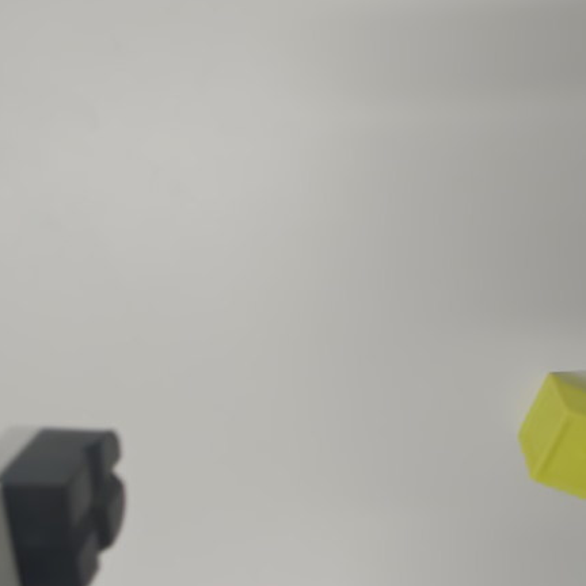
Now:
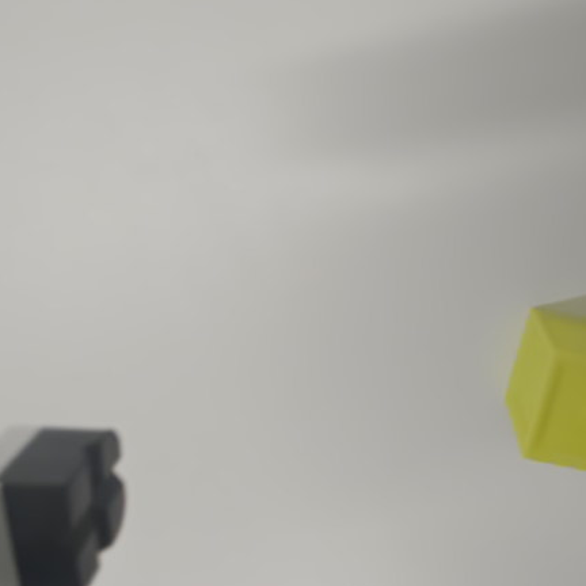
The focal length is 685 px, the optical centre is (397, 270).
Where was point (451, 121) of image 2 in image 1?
[516, 236]
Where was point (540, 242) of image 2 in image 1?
[563, 328]
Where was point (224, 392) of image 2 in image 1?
[315, 399]
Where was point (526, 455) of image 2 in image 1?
[534, 478]
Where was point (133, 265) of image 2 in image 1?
[270, 299]
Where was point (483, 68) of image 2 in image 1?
[545, 205]
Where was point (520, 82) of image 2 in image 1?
[568, 218]
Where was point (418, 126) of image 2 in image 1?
[493, 236]
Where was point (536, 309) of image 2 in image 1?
[552, 375]
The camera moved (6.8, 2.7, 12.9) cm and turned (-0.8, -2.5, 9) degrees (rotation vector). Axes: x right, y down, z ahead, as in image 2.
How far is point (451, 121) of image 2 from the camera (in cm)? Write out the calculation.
Match in image 1: (516, 236)
Lens distortion: small
Without the rotation = (516, 236) rotated by (0.8, 2.5, -9) degrees = (539, 205)
Disparity in x = 539 - 451 = 88 px
Pixels from centre = 539 - 397 = 142 px
Depth = (focal length · move right - pixels from centre · move ahead) / disparity = (685 · 6.8 - 142 · 12.9) / 88 = (4658 - 1831.8) / 88 = 2826.2 / 88 = 32.1 cm
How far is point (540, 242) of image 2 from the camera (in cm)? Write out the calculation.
Match in image 1: (563, 328)
Lens distortion: small
Without the rotation = (563, 328) rotated by (0.8, 2.5, -9) degrees = (601, 290)
Disparity in x = 601 - 540 = 61 px
Pixels from centre = 601 - 397 = 204 px
Depth = (focal length · move right - pixels from centre · move ahead) / disparity = (685 · 6.8 - 204 · 12.9) / 61 = (4658 - 2631.6) / 61 = 2026.4 / 61 = 33.2 cm
